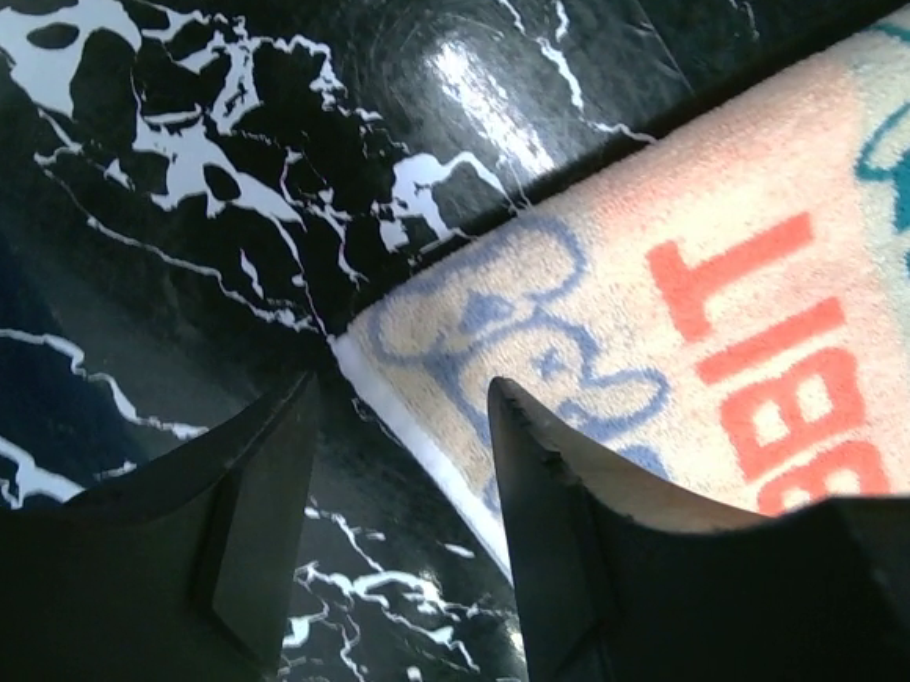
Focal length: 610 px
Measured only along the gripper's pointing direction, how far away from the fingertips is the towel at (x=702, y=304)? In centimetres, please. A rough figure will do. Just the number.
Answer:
2
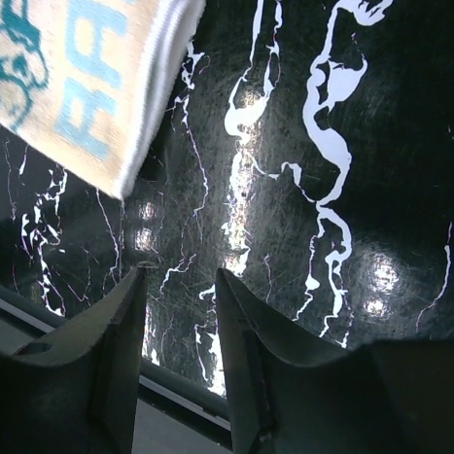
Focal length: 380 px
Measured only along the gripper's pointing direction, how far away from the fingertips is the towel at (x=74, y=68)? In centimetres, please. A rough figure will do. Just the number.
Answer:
12
